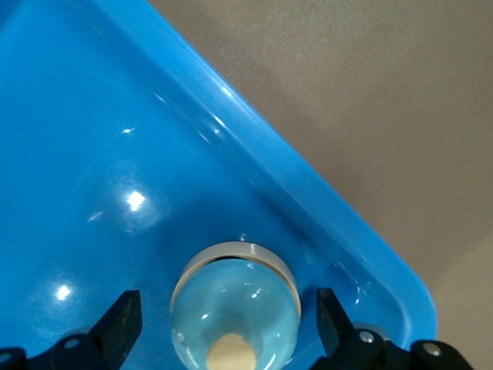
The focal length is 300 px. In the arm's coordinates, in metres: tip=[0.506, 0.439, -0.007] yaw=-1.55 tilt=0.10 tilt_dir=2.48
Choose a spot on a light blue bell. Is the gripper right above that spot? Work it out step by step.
Light blue bell: pixel (235, 311)
Spot straight below the gripper: (228, 294)
Offset right in the image ≈ 0.007 m
Offset up in the image ≈ 0.016 m, after correcting for the viewing angle (in raw pixels, the point is below the landing spot)
Image right, in the arm's axes = (cos(yaw), sin(yaw)) = (cos(-1.55), sin(-1.55)) = (0.021, -1.000)
Image up, in the arm's axes = (-sin(yaw), cos(yaw)) = (1.000, 0.021)
Move = offset right * image right + offset up * image up = 0.007 * (0.021, -1.000) + 0.016 * (1.000, 0.021) = (0.016, -0.007) m
Target = tip + move = (0.506, 0.439) + (0.016, -0.007) = (0.522, 0.432) m
Length of the move = sqrt(0.016^2 + (-0.007)^2) = 0.017 m
Lined up (within 0.02 m)? 0.017 < 0.02, so yes
